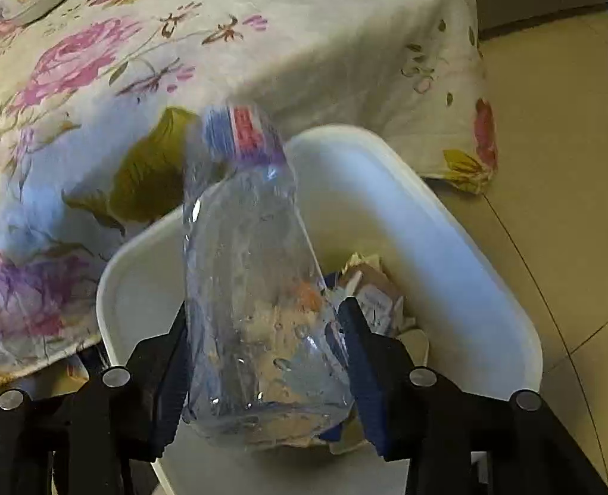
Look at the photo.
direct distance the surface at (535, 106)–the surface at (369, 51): 46 centimeters
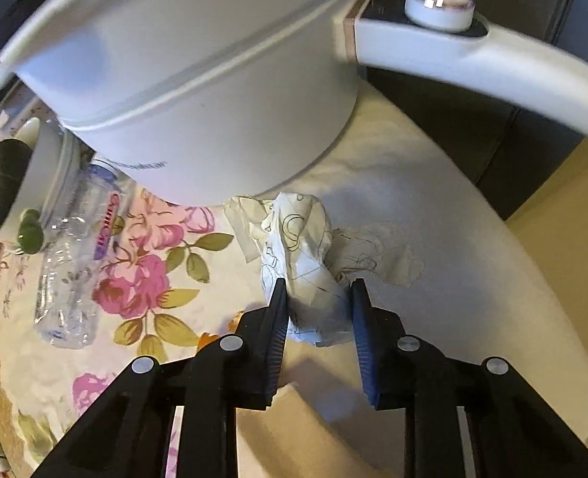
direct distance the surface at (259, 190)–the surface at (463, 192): 14 centimeters
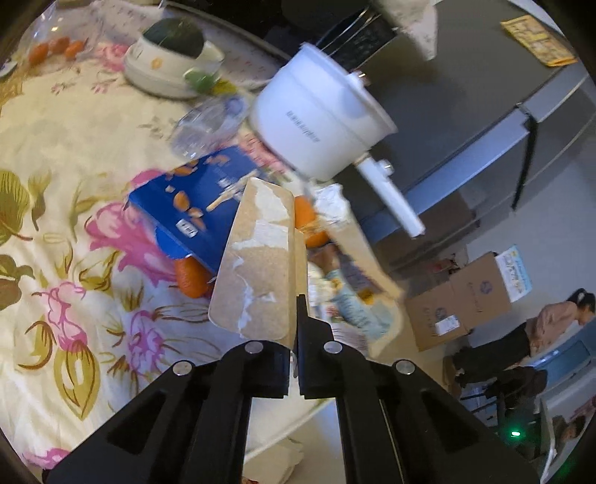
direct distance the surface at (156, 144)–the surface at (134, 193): 13 centimeters
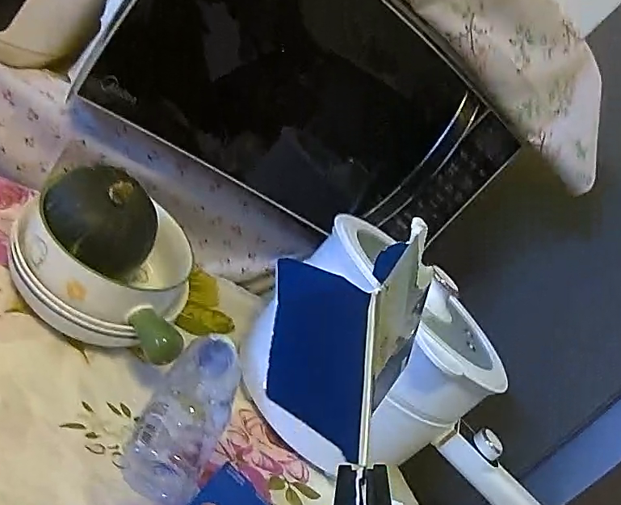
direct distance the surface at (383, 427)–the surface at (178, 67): 38 centimeters
